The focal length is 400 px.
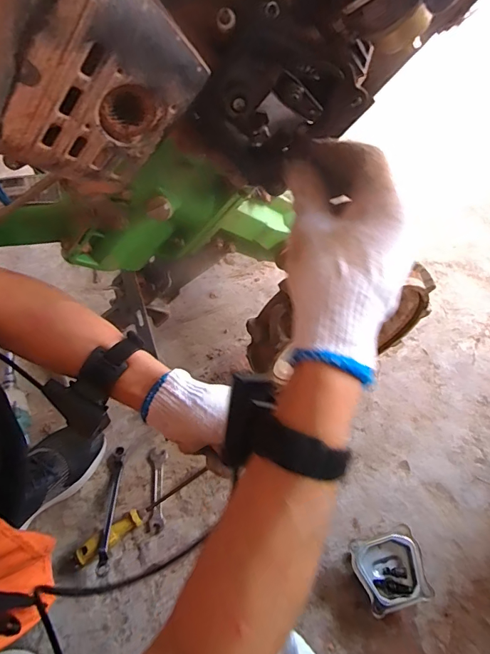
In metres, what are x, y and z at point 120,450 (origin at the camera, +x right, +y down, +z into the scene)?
(-0.235, 0.234, 0.756)

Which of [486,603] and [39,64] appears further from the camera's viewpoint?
[486,603]

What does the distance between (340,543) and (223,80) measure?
2.409 feet

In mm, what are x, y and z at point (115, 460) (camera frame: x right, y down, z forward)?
(-243, 251, 750)

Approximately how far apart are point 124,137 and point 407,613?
0.821 metres

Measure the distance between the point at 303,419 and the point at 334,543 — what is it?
0.582 meters

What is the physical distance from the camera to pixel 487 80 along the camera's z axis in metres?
1.123

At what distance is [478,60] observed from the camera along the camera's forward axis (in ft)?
3.676

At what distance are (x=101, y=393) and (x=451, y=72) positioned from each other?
1259 millimetres

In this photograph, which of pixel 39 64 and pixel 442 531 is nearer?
pixel 39 64

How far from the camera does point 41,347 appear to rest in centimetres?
40.0

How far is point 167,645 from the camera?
26.5 cm

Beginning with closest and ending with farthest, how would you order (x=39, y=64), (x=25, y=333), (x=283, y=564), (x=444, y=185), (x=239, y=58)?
(x=39, y=64), (x=283, y=564), (x=239, y=58), (x=25, y=333), (x=444, y=185)

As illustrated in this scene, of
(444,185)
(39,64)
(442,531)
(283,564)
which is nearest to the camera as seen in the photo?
(39,64)

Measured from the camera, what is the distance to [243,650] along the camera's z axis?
0.228 m

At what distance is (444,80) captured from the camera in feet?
3.609

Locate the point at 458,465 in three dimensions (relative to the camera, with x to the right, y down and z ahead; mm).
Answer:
(426, 277, 797)

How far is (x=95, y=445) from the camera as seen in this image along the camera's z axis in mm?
735

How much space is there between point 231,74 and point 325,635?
0.784m

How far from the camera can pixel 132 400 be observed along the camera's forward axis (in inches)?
16.40

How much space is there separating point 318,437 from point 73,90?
23.5 cm

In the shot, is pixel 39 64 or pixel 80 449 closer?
pixel 39 64

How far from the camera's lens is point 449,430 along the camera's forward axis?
82.8 cm
